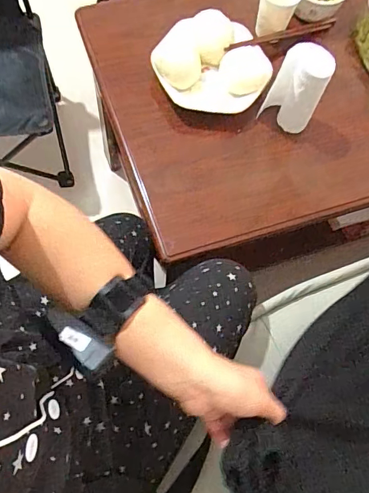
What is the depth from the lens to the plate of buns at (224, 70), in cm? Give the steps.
Edges: (179, 20), (244, 111)
Real size parallel to the image plane ≈ 19.4 cm
Size in pixels = sqrt((244 - 179)^2 + (111 - 20)^2) = 112 px
Focal length ≈ 420 px
Depth = focal length * real size / size in pixels = 420 * 19.4 / 112 = 72.7 cm
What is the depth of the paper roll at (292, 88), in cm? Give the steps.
Edges: (323, 47), (282, 130)
Real size parallel to the image plane ≈ 15.1 cm
Size in pixels = sqrt((323 - 282)^2 + (130 - 47)^2) = 93 px
Depth = focal length * real size / size in pixels = 420 * 15.1 / 93 = 68.2 cm
